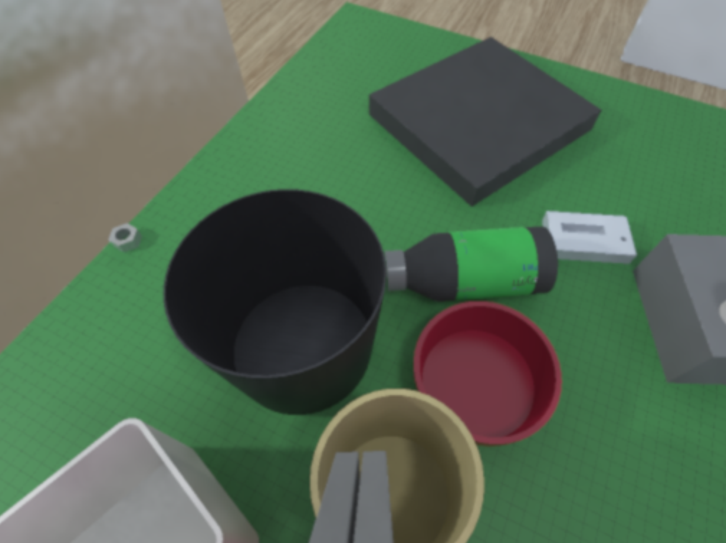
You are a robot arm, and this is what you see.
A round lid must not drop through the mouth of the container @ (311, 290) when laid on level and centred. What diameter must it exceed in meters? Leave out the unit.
0.114
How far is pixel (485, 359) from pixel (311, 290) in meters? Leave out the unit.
0.140
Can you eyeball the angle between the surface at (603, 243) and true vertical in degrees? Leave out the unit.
90
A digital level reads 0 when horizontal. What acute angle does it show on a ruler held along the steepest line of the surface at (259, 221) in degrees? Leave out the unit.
85
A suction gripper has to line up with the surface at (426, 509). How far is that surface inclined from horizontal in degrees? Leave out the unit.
0
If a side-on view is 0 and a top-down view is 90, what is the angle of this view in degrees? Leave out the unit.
58
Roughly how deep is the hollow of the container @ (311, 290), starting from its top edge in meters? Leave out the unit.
0.101
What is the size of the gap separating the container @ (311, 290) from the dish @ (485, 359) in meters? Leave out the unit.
0.027
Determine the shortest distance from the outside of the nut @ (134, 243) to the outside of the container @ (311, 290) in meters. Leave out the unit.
0.115
